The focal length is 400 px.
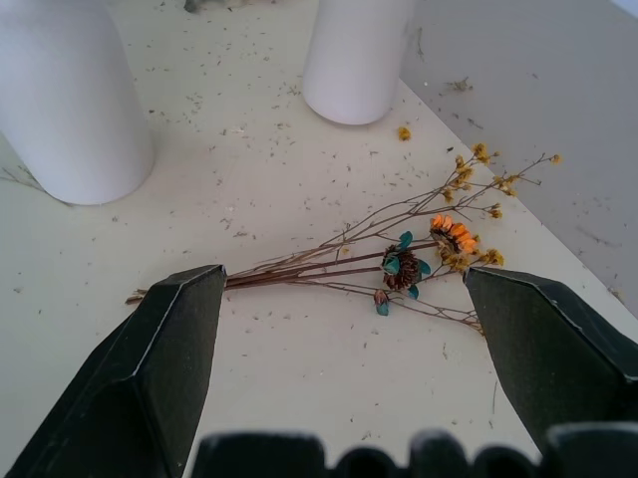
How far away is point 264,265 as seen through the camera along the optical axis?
255 mm

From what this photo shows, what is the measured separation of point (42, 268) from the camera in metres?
0.233

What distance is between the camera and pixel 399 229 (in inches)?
11.50

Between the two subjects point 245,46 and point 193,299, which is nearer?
point 193,299

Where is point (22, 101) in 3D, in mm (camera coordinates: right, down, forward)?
(-143, -67, 190)

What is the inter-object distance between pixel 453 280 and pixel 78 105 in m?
0.250

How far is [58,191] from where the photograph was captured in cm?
24.9

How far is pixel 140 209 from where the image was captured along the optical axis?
266 millimetres

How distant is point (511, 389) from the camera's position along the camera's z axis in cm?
8.4

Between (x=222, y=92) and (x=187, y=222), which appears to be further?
(x=222, y=92)

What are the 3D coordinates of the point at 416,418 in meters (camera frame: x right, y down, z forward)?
(0.058, 0.103, 0.224)

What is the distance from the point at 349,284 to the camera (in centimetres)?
26.2

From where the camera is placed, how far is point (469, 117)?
375mm

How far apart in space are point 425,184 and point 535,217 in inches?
3.73

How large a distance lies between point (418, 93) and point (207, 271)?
1.150ft

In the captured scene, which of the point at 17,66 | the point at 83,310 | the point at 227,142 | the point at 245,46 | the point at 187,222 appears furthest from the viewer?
the point at 245,46

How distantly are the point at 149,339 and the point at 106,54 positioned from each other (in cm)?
18.9

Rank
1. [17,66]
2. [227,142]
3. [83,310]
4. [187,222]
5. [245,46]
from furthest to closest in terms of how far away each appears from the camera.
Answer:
[245,46], [227,142], [187,222], [83,310], [17,66]

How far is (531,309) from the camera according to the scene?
0.251ft

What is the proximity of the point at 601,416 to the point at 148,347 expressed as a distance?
7.2cm

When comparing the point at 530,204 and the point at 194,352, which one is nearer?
the point at 194,352

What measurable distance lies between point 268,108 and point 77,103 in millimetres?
169

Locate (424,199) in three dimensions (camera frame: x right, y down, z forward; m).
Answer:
(0.086, -0.031, 0.312)
